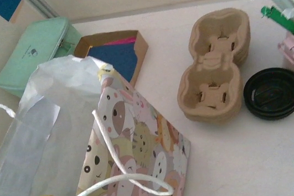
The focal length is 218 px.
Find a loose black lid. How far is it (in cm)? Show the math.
Position in the image: (274, 92)
Opposite edges: (273, 67), (273, 120)
Size in pixels = 120 - 67 = 53 px
True size: about 9.3 cm
Distance = focal length * true size / size in pixels = 218 * 9.3 / 53 = 38.3 cm
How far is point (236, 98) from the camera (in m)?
0.344
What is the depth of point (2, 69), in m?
0.718
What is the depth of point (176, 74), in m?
0.514
